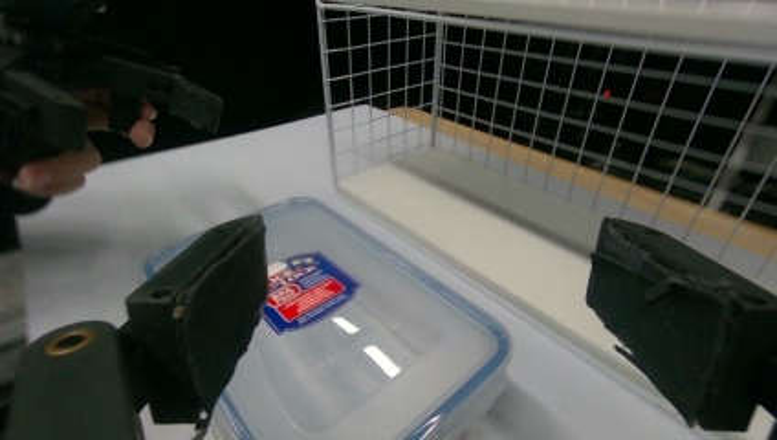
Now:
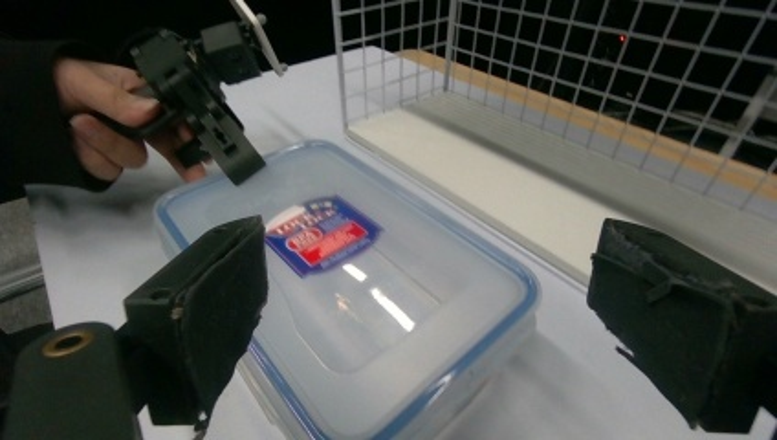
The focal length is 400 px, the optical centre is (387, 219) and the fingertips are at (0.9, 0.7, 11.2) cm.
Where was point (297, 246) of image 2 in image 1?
[276, 302]
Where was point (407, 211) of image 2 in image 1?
[386, 267]
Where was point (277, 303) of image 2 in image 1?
[253, 360]
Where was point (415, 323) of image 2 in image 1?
[391, 376]
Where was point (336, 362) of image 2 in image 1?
[307, 420]
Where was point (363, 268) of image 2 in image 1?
[343, 322]
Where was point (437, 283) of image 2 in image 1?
[414, 336]
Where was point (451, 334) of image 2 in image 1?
[426, 387]
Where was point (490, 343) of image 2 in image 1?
[463, 397]
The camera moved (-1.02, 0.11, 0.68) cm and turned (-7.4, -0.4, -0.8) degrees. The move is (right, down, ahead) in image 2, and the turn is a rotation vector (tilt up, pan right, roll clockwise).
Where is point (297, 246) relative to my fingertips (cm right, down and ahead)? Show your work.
Same point in image 1: (276, 302)
Lens distortion: small
With the camera's turn undone = (276, 302) rotated by (7.4, 0.4, 0.8) degrees = (280, 248)
Disparity in x = 280 - 297 = -17 px
Pixels from centre = 280 - 387 = -107 px
Depth = (focal length * move right - pixels from centre * move ahead) / disparity = (400 * (-1.02) - (-107) * 0.68) / (-17) = (-408 - (-72.76)) / (-17) = -335.24 / (-17) = 19.7 cm
Right of the camera = (x - centre x) * depth / focal length = (297 - 387) * 19.7 / 400 = -4.4 cm
Down from the camera = (y - centre y) * depth / focal length = (246 - 219) * 19.7 / 400 = 1.3 cm
Offset = (right, down, depth) - fingertips = (-4.4, 1.3, 19.7) - (0.9, 0.7, 11.2) = (-5.3, 0.6, 8.5) cm
Would closing now pinch that exact spot? no
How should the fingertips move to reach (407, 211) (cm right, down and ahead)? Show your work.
Same point in image 1: (386, 267)
Lens distortion: small, but the shift is too small to rely on once the turn is undone
Estimated depth ≈ 22.3 cm
Right of the camera = (x - centre x) * depth / focal length = (407 - 387) * 22.3 / 400 = 1.1 cm
Down from the camera = (y - centre y) * depth / focal length = (211 - 219) * 22.3 / 400 = -0.4 cm
Offset = (right, down, depth) - fingertips = (1.1, -0.4, 22.3) - (0.9, 0.7, 11.2) = (0.2, -1.1, 11.1) cm
Would closing now pinch that exact spot? no
